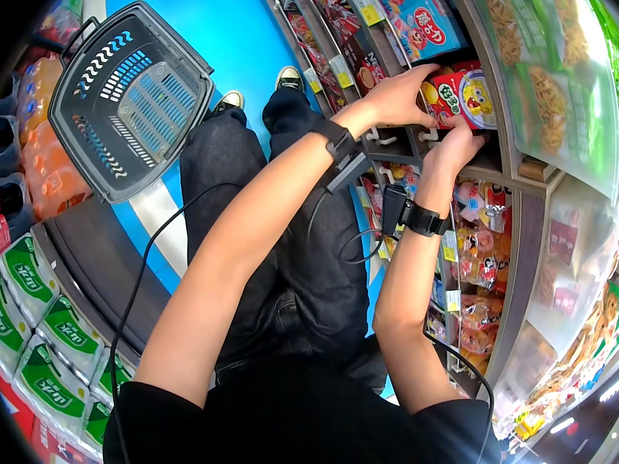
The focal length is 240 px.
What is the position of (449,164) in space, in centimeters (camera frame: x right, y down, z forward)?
(17.9, -9.0, 26.0)

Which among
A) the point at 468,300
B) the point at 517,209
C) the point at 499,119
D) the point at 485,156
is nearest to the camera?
the point at 499,119

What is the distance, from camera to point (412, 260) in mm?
306

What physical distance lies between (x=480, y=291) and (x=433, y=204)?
0.463m

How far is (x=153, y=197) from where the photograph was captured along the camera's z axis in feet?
2.586

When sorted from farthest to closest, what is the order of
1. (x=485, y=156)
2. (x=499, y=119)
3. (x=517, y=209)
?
(x=485, y=156), (x=517, y=209), (x=499, y=119)

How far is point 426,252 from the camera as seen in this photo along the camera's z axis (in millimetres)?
300

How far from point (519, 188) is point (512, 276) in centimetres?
16.2

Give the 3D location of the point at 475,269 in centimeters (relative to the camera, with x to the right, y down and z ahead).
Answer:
(37.3, 8.4, 43.9)

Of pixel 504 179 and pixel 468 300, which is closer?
pixel 504 179

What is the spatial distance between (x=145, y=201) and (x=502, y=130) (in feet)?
3.496

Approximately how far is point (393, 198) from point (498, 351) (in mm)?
462

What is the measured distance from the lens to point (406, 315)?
0.311m

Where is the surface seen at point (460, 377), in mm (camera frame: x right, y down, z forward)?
(625, 616, 711)

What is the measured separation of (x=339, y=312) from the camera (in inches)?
15.20

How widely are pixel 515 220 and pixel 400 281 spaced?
0.628 ft

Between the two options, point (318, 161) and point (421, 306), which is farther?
point (421, 306)

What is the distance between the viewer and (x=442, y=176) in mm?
268

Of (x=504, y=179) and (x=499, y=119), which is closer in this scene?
(x=499, y=119)

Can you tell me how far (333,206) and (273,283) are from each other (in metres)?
0.170

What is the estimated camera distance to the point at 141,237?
80.4 cm

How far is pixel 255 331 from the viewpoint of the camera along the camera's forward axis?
365 mm

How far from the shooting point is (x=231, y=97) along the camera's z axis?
68.7 centimetres
